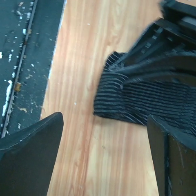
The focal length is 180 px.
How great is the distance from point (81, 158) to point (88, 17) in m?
0.20

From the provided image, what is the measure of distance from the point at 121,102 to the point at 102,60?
0.228 ft

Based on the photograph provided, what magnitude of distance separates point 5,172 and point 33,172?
2.7 cm

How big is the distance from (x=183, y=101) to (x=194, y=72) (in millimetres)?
132

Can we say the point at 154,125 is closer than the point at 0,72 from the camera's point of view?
Yes

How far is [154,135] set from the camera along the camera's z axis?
4.67 inches

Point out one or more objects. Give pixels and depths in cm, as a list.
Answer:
- striped cloth (152, 100): 26.2 cm

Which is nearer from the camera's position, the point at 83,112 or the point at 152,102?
the point at 83,112

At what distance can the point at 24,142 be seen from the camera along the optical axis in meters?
0.09

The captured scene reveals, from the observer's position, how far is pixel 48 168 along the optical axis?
12.0 centimetres

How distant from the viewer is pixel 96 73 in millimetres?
249

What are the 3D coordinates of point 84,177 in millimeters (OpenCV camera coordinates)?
(-16, 102, 227)

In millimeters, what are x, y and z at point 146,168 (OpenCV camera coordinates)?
(70, 103, 251)

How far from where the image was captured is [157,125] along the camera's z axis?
111 mm

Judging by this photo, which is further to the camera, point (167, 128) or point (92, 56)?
point (92, 56)

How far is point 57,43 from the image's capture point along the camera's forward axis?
240 mm

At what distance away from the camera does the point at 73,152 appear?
0.746ft

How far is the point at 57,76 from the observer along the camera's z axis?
235 mm
